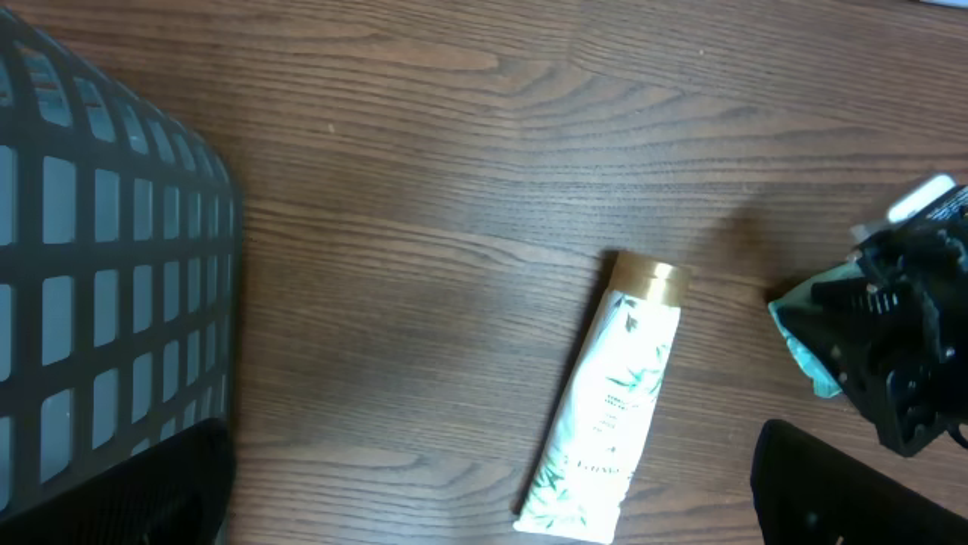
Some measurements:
claw alignment to the grey plastic basket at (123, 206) (millimetres; use signs: + is right and down) ... [-133, -16]
jaw tips to the grey plastic basket forward along the gripper's pointing direction (millimetres) ... 100
